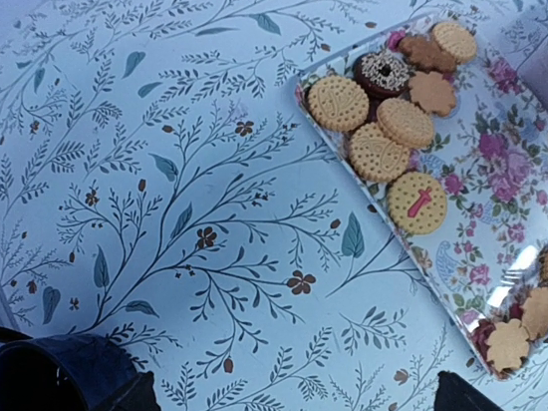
If the brown cookie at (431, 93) is tapped gently on its right side as the camera sees it, so it shifts a bit, are the dark blue cup and the brown cookie further apart or closer together afterwards? closer together
A person faces the camera. To push the dark blue cup toward the brown cookie, which way should they slide it, their right or left? left
Applying a synthetic depth-of-field filter focused right near the lens, which would lose more detail, the dark blue cup or the brown cookie? the brown cookie
Which way should the floral plate at (498, 156) be pushed to move it toward the middle of the photo, left or right? left
First claim: the brown cookie is closer to the camera than the dark blue cup. Second claim: the dark blue cup is closer to the camera than the brown cookie. Which should be rejected, the second claim or the first claim? the first claim
